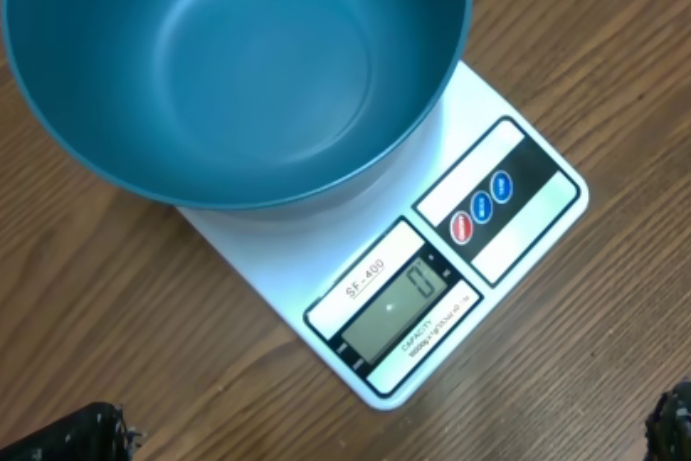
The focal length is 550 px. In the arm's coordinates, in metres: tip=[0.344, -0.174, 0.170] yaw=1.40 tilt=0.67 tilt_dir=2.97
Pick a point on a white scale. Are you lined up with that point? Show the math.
White scale: at (382, 271)
Going straight down, the gripper lands at: (390, 387)
Error right in the image ~ -0.004 m
Error up in the image ~ 0.053 m
Image right, in the arm's axes = (cos(yaw), sin(yaw)) = (cos(1.40), sin(1.40)) = (0.170, 0.985)
Image up, in the arm's axes = (-sin(yaw), cos(yaw)) = (-0.985, 0.170)
Move = error right * image right + error up * image up = -0.004 * (0.170, 0.985) + 0.053 * (-0.985, 0.170) = (-0.053, 0.005) m
New position = tip + move = (0.344, -0.174) + (-0.053, 0.005) = (0.291, -0.169) m
Length of the move = sqrt((-0.053)**2 + 0.005**2) = 0.053 m
Lined up (within 0.02 m)? 0.053 >= 0.02, so no
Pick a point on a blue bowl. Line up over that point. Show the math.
Blue bowl: at (232, 63)
Going straight down, the gripper lands at: (390, 387)
Error right in the image ~ -0.075 m
Error up in the image ~ 0.147 m
Image right, in the arm's axes = (cos(yaw), sin(yaw)) = (cos(1.40), sin(1.40)) = (0.170, 0.985)
Image up, in the arm's axes = (-sin(yaw), cos(yaw)) = (-0.985, 0.170)
Move = error right * image right + error up * image up = -0.075 * (0.170, 0.985) + 0.147 * (-0.985, 0.170) = (-0.158, -0.049) m
New position = tip + move = (0.344, -0.174) + (-0.158, -0.049) = (0.186, -0.223) m
Length of the move = sqrt((-0.158)**2 + (-0.049)**2) = 0.165 m
Already lined up (within 0.02 m)? 0.165 >= 0.02, so no
